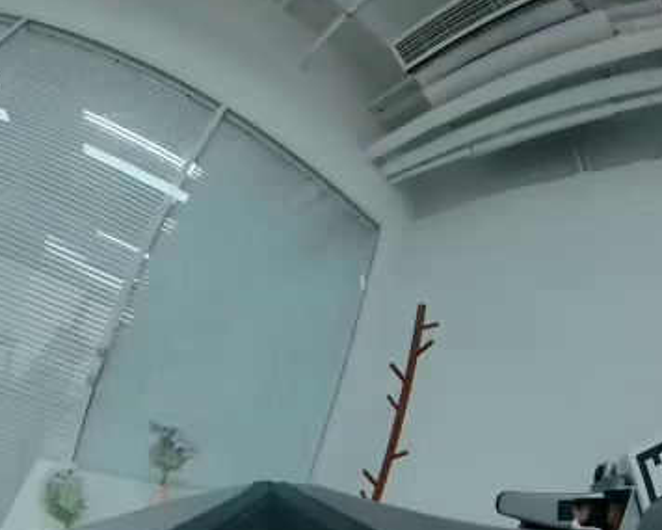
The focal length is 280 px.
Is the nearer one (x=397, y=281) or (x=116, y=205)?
(x=116, y=205)

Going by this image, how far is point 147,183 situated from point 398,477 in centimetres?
161.5

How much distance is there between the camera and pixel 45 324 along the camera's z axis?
0.613 metres

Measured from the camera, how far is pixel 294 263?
1.368 metres

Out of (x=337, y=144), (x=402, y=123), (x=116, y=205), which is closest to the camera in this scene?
(x=116, y=205)

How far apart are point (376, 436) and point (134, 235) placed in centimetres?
137.3

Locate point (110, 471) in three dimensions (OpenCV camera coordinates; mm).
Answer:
(-765, 694, 605)

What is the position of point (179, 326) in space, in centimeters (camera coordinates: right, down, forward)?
(-56.6, 21.1, 93.6)

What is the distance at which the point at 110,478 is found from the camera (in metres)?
0.571

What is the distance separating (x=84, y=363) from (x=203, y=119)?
114.7 centimetres

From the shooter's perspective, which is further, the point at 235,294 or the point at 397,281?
the point at 397,281

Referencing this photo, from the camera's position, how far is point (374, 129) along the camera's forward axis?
2.091 meters

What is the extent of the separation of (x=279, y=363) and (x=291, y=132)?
1.212m

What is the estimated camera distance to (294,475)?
43.25 inches

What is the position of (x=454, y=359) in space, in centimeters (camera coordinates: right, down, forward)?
(58.8, 40.9, 124.2)

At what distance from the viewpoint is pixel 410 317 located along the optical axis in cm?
157.1

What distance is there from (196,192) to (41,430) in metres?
1.090

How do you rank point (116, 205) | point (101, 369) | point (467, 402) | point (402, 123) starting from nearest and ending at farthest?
1. point (101, 369)
2. point (116, 205)
3. point (467, 402)
4. point (402, 123)

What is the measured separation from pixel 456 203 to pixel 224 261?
1.520 metres

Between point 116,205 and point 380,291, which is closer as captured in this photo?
point 116,205

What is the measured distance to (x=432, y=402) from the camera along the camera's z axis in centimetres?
116.8

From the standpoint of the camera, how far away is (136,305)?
33.46 inches

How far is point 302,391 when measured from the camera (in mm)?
1236
